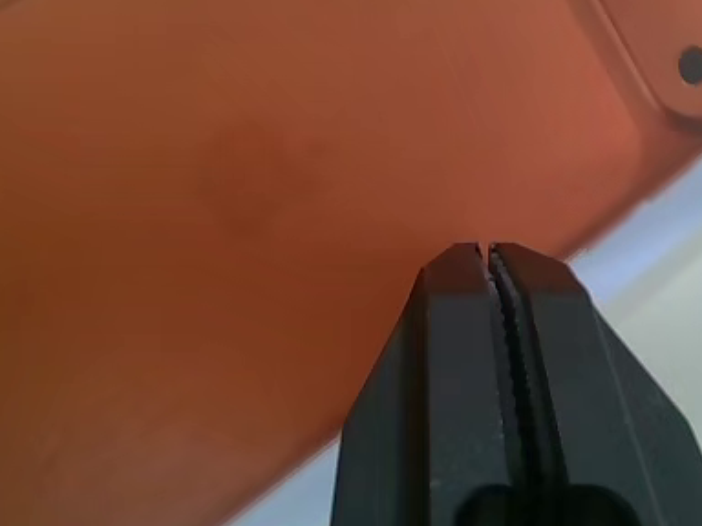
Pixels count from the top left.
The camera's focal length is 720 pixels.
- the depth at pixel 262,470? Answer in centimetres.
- approximately 10 cm
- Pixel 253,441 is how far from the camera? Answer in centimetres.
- approximately 10 cm
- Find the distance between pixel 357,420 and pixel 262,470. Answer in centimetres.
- approximately 3 cm
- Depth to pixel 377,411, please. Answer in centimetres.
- approximately 7 cm
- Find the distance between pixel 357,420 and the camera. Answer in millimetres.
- approximately 67 mm
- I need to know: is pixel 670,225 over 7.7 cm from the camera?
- yes
